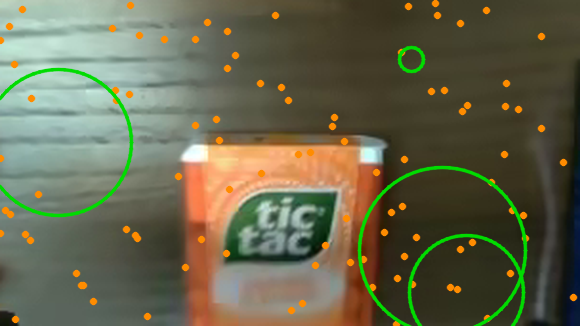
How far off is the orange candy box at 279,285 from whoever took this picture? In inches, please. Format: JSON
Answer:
{"answer_in": 5.0}
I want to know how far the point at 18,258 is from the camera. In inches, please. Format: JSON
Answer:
{"answer_in": 5.3}
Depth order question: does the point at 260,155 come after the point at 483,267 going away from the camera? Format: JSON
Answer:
{"answer": false}
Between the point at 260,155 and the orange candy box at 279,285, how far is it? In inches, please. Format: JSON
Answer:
{"answer_in": 1.1}
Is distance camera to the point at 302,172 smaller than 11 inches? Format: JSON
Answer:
{"answer": true}
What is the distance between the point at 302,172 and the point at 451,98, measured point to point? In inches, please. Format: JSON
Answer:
{"answer_in": 1.6}
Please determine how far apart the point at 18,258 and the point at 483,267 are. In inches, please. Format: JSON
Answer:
{"answer_in": 4.2}
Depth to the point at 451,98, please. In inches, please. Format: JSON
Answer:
{"answer_in": 5.6}
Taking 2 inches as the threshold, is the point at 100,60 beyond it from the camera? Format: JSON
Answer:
{"answer": true}
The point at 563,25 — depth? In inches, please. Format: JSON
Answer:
{"answer_in": 5.6}
